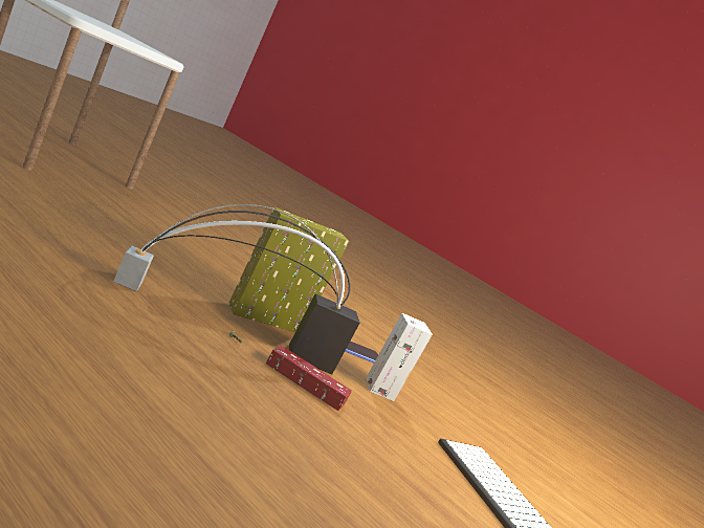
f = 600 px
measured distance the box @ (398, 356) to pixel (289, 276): 33 cm
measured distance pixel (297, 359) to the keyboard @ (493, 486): 48 cm
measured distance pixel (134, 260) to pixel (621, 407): 212 cm
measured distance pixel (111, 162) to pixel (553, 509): 187 cm
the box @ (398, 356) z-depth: 142 cm
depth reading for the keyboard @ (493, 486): 126 cm
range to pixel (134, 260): 129 cm
